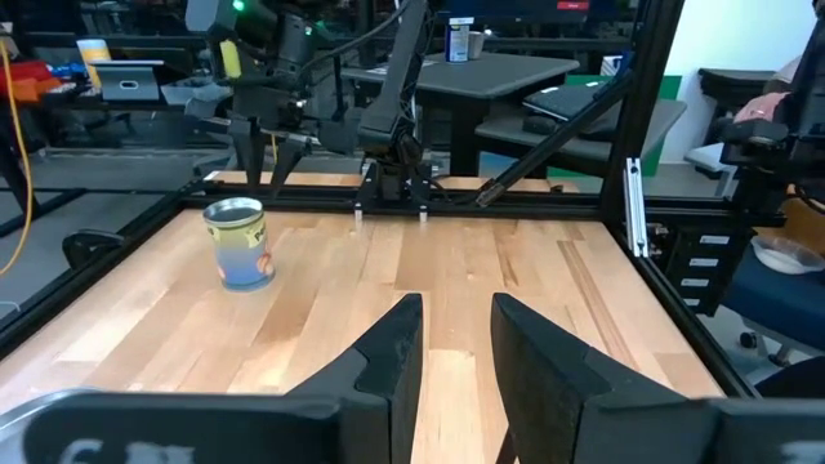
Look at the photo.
- Jaw opening for the can located at (233,217) (mm)? Just the number.
= 60
- the depth at the can located at (233,217) (mm)? Just the number.
= 493
- The can located at (233,217): how long (mm)? Just the number.
= 117
